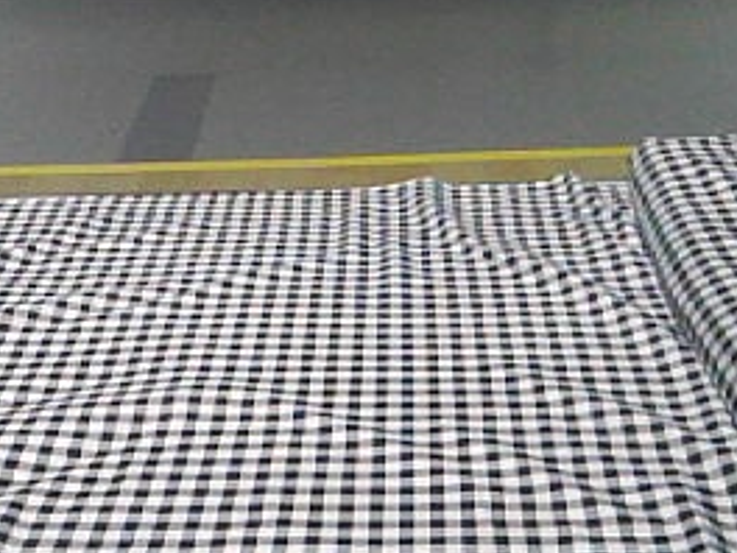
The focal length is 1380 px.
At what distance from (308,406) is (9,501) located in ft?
0.767

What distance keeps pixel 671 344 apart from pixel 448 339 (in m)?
0.185

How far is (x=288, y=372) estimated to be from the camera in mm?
1121

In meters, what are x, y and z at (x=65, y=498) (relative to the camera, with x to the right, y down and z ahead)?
(-0.211, 0.155, 0.968)

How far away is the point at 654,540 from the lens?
2.905ft

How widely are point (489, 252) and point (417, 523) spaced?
0.460 m

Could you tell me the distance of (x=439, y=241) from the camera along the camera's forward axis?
4.466 feet

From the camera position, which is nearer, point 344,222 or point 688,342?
point 688,342

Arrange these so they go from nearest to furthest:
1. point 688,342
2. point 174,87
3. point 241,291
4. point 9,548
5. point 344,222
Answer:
1. point 9,548
2. point 688,342
3. point 241,291
4. point 344,222
5. point 174,87

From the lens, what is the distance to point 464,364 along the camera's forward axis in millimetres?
1119

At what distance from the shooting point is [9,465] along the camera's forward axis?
39.84 inches

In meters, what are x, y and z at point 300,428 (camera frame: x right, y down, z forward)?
(-0.051, 0.115, 1.039)

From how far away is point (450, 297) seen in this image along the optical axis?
4.069 feet

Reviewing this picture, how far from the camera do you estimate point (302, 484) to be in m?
0.969

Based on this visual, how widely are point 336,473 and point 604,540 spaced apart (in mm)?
200

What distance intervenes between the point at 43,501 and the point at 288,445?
178 millimetres

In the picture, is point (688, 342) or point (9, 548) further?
point (688, 342)

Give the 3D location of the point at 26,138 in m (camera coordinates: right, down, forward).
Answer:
(-0.829, -0.334, 3.405)

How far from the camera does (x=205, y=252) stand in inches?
53.46

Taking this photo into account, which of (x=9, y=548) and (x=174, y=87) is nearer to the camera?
(x=9, y=548)

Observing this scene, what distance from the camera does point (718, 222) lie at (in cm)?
123.6

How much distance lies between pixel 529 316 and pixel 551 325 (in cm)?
2.7

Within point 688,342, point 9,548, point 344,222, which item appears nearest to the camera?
point 9,548
